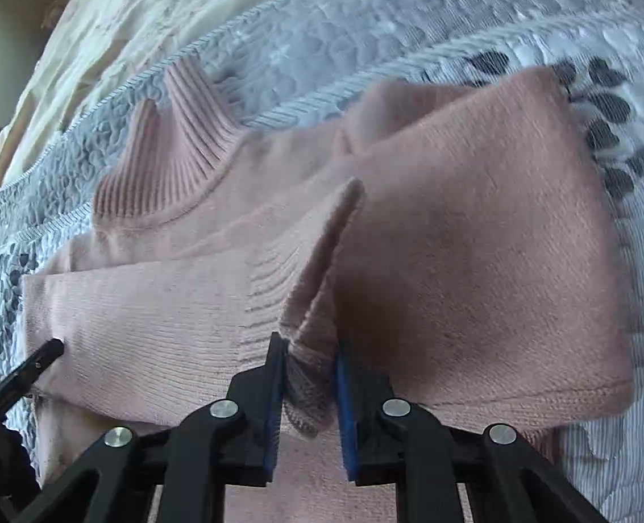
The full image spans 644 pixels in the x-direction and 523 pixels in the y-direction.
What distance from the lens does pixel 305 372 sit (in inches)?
4.40

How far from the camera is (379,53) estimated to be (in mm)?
203

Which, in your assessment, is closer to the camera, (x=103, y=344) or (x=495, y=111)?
(x=495, y=111)

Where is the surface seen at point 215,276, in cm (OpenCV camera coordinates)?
(-5.7, 0.8, 18.0)

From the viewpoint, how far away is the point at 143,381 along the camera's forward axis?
0.190 m

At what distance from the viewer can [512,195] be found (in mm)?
123

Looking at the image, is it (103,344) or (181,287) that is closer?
(181,287)

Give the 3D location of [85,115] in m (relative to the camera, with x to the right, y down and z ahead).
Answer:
(-0.328, -0.202, 0.372)

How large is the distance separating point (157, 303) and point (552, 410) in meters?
0.213

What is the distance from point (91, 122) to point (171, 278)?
319mm

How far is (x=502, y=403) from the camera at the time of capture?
4.28 inches

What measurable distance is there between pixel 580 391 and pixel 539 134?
0.329 ft

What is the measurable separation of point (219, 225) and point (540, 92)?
20.3 centimetres

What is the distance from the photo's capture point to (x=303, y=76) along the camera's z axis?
0.234 meters

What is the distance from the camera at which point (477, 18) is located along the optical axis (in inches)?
6.65

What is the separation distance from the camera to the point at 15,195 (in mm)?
461

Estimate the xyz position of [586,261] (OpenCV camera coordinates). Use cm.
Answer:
(9.7, 0.1, 10.1)

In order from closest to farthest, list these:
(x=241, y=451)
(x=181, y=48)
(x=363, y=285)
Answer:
(x=241, y=451) < (x=363, y=285) < (x=181, y=48)

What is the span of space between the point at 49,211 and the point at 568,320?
0.528 meters

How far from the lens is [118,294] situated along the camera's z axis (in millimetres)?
226

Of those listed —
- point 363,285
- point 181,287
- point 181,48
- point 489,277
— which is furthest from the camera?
point 181,48

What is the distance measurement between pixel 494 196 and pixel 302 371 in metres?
0.100

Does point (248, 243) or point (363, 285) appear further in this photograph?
point (248, 243)
